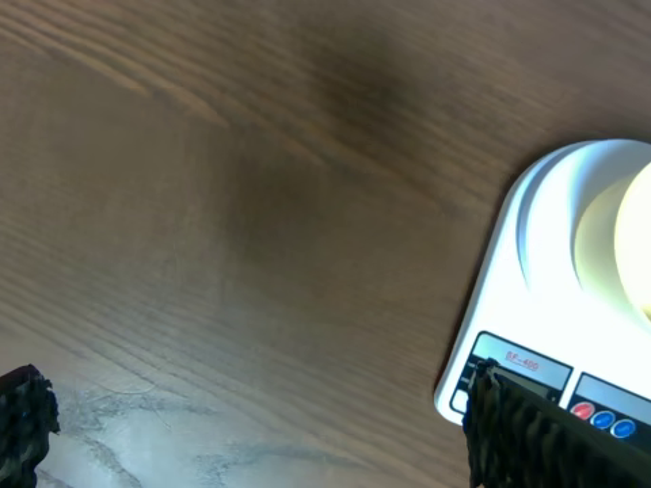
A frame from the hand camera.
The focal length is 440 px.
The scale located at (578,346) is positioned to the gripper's right.
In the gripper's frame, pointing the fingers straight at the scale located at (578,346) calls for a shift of 8.1 inches to the right and 4.4 inches down.
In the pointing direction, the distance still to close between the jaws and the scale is 6.1 inches.
